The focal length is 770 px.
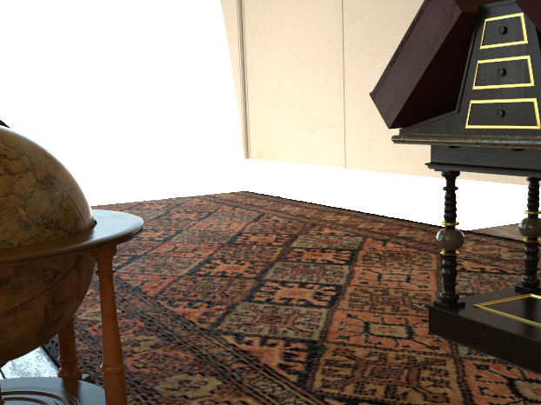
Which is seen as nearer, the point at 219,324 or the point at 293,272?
the point at 219,324

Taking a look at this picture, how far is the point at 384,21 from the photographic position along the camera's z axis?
14.5 meters

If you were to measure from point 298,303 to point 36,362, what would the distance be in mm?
1850

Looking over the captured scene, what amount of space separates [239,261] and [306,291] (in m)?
1.34

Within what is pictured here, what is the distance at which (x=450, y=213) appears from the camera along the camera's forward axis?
440cm

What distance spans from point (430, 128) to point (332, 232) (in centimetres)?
405

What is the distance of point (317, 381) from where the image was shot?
12.5 feet

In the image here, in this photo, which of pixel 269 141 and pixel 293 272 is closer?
pixel 293 272

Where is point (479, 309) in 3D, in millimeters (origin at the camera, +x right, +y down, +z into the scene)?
(1182, 608, 4368)

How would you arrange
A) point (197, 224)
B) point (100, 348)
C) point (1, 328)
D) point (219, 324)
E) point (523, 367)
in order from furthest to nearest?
point (197, 224), point (219, 324), point (100, 348), point (523, 367), point (1, 328)

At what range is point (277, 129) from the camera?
18.8 m

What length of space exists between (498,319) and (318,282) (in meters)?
2.00

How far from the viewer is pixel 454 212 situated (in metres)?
4.40

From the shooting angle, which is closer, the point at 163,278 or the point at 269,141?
the point at 163,278

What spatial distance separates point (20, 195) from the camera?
2.54 m

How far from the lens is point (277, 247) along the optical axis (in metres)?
7.49

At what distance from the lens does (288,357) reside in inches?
165

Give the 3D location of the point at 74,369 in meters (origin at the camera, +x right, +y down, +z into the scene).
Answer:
(-0.89, 0.76, 3.42)

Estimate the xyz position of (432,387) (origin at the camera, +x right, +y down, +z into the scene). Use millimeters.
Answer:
(781, 889, 3677)

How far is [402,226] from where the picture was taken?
8.42 m

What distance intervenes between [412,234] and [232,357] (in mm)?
4092

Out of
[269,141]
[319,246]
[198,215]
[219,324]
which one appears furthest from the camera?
[269,141]

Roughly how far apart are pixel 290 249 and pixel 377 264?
1089 millimetres
